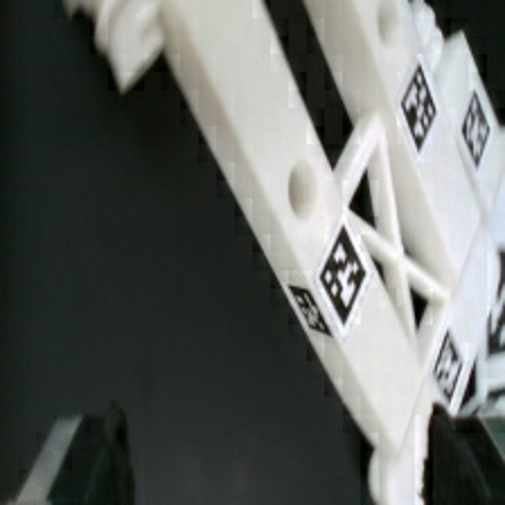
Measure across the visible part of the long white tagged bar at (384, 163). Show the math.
Real span ~ 15.1 cm
Endpoints: (260, 241), (487, 99)
Apparent span = sqrt((487 - 260)**2 + (241 - 99)**2) = 268 px
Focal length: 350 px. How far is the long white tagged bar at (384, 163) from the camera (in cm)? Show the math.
Depth = focal length * real span / apparent span = 350 * 15.1 / 268 = 19.7 cm
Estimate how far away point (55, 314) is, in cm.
14.6
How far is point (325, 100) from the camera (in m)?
0.202
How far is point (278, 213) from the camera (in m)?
0.156
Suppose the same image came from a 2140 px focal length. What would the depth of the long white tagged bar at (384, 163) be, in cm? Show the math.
Depth = focal length * real span / apparent span = 2140 * 15.1 / 268 = 120.6 cm
